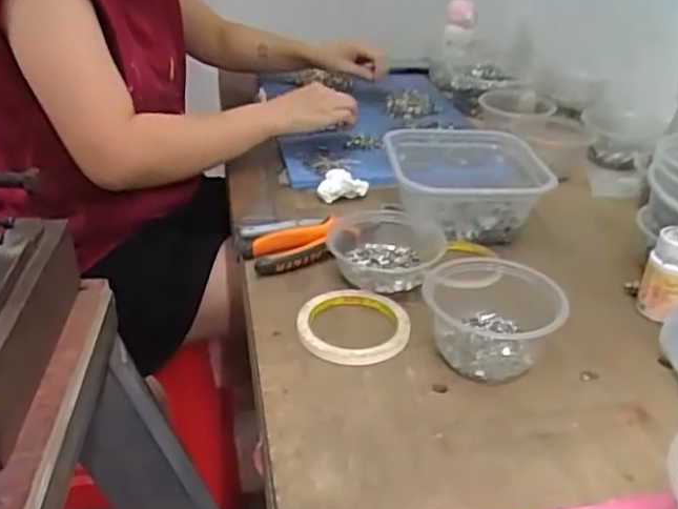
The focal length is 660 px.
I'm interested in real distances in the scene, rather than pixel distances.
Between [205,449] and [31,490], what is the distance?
0.75 m

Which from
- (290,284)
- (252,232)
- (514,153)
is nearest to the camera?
(290,284)

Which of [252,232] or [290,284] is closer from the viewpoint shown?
[290,284]

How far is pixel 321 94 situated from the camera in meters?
0.81

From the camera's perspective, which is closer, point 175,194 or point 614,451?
point 614,451

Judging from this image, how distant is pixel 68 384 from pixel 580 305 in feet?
1.52

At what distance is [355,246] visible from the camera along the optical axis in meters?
0.68

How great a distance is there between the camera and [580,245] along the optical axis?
0.71m

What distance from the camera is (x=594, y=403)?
1.683 feet

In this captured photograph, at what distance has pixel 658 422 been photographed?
19.35 inches

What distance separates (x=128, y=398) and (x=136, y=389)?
18 mm

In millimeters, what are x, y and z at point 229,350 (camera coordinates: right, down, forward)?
(-175, 154, 1080)

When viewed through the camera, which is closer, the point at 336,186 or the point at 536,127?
the point at 336,186

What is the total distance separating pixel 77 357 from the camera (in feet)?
1.94

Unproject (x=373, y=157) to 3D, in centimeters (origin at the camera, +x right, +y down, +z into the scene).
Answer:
(4.7, -13.0, 88.3)

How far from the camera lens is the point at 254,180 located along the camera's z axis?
833 mm

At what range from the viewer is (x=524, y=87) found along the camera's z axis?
1065 mm

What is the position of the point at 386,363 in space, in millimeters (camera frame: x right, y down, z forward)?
(39, 89, 541)

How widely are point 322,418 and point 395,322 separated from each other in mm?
125

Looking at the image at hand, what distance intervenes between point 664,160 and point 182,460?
64.8 centimetres

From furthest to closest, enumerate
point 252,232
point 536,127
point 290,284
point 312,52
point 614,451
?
point 312,52, point 536,127, point 252,232, point 290,284, point 614,451

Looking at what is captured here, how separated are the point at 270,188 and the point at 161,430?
31.4 cm

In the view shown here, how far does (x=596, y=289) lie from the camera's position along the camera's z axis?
651 millimetres
